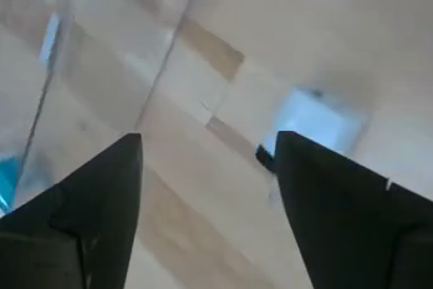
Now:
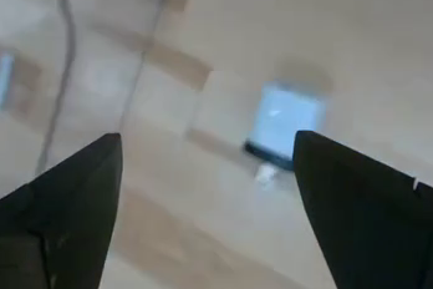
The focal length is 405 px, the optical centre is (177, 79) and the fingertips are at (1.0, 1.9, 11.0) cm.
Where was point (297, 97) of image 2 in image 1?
[326, 108]
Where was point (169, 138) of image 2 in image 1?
[192, 124]
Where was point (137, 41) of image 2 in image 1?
[172, 15]
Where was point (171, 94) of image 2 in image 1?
[199, 77]
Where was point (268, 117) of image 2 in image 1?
[289, 123]
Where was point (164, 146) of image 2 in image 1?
[186, 131]
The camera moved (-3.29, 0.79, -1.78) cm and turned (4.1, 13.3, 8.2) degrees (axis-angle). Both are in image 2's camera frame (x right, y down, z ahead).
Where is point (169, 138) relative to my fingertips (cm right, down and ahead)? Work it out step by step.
Same point in image 1: (192, 124)
Lens distortion: small
With the camera's turn undone = (192, 124) rotated by (-4.1, -13.3, -8.2) degrees = (106, 159)
Parallax in x = 106 - 169 = -63 px
Pixels from centre = 106 - 177 = -71 px
Depth = (focal length × move right - pixels from centre × move ahead) / parallax = (405 × (-3.29) - (-71) × (-1.78)) / (-63) = (-1332.45 - 126.38) / (-63) = -1458.83 / (-63) = 23.2 cm
Right of the camera = (x - centre x) × depth / focal length = (169 - 177) × 23.2 / 405 = -0.5 cm
Down from the camera = (y - centre y) × depth / focal length = (138 - 79) × 23.2 / 405 = 3.4 cm
From the fingertips = (right, down, depth) - fingertips = (-0.5, 3.4, 23.2) - (1.0, 1.9, 11.0) = (-1.5, 1.5, 12.2) cm
Between the fingers? no
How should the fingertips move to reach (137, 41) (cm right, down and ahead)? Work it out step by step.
Same point in image 1: (172, 15)
Lens distortion: small
With the camera's turn undone = (172, 15) rotated by (-4.1, -13.3, -8.2) degrees = (69, 51)
Parallax in x = 69 - 137 = -68 px
Pixels from centre = 69 - 177 = -108 px
Depth = (focal length × move right - pixels from centre × move ahead) / parallax = (405 × (-3.29) - (-108) × (-1.78)) / (-68) = (-1332.45 - 192.24) / (-68) = -1524.69 / (-68) = 22.4 cm
Right of the camera = (x - centre x) × depth / focal length = (137 - 177) × 22.4 / 405 = -2.2 cm
Down from the camera = (y - centre y) × depth / focal length = (41 - 79) × 22.4 / 405 = -2.1 cm
From the fingertips = (right, down, depth) - fingertips = (-2.2, -2.1, 22.4) - (1.0, 1.9, 11.0) = (-3.2, -4.0, 11.4) cm
Between the fingers? no
